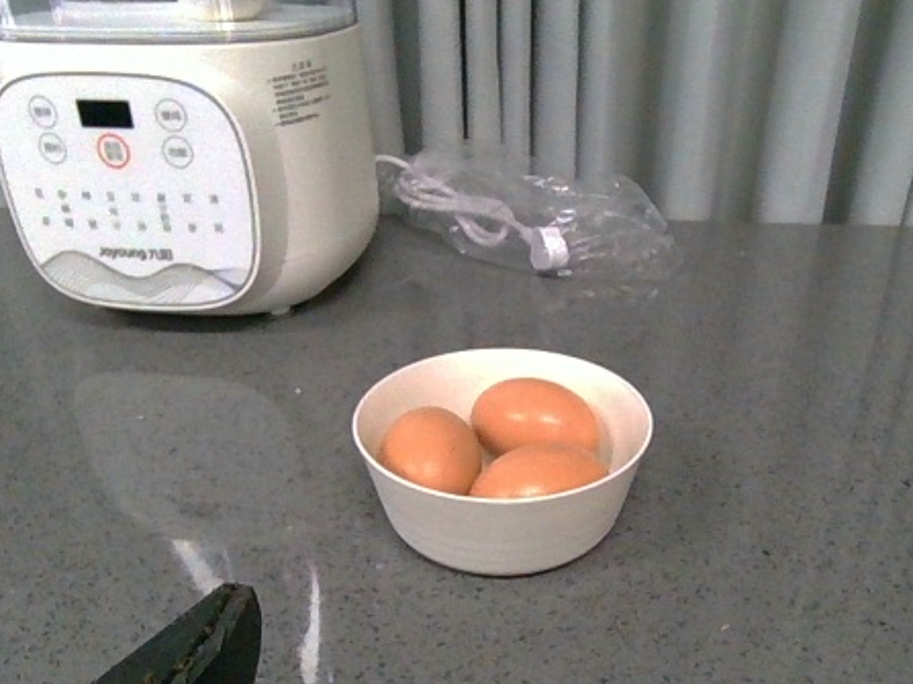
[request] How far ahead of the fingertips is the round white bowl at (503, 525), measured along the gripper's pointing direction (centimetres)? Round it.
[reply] 15 cm
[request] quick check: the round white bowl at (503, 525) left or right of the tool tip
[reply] left
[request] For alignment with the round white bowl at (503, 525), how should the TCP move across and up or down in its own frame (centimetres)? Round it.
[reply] left by 1 cm, down by 10 cm
